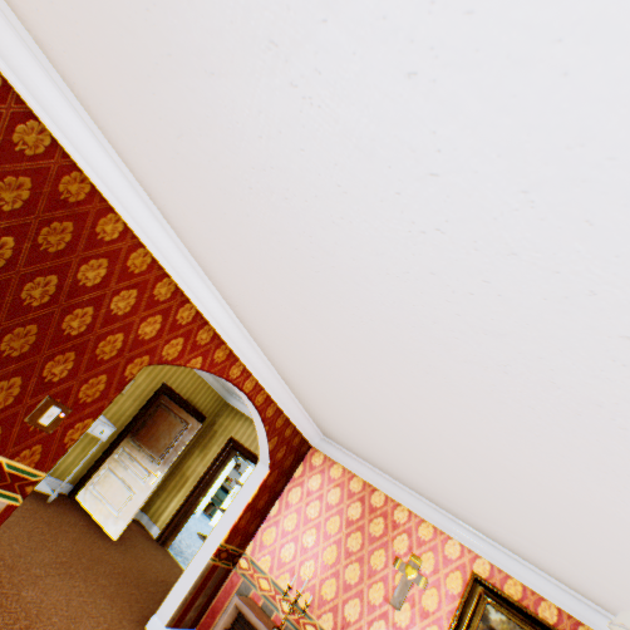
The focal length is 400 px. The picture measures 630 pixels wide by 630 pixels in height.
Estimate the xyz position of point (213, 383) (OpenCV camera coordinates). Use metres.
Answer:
(-2.29, 1.52, 9.04)

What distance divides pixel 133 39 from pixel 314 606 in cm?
618

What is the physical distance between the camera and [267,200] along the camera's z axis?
195 centimetres

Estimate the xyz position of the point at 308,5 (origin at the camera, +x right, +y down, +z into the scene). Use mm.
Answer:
(-20, -848, 1058)

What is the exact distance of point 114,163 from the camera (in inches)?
102

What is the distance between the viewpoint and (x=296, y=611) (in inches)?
202

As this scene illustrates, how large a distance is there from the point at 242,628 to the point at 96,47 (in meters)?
6.02

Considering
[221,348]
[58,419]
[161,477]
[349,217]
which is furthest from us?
[161,477]

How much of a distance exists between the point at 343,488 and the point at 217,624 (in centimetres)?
226

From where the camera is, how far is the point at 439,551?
17.4 feet

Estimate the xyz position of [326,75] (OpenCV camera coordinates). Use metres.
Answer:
(0.04, -0.74, 1.20)

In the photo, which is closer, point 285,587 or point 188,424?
point 285,587

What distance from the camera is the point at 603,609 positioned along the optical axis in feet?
14.9

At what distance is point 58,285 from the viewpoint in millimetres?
2669

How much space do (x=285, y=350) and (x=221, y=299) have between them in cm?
79

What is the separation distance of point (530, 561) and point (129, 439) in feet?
21.6

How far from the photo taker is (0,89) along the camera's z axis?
2081 millimetres

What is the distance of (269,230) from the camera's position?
2.19 meters

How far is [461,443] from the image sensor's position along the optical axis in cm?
308

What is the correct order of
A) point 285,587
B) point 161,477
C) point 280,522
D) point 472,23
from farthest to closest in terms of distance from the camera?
point 161,477 > point 280,522 > point 285,587 > point 472,23

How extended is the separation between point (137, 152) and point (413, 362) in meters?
2.11

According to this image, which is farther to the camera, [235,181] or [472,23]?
[235,181]

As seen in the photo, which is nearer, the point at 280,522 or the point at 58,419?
the point at 58,419
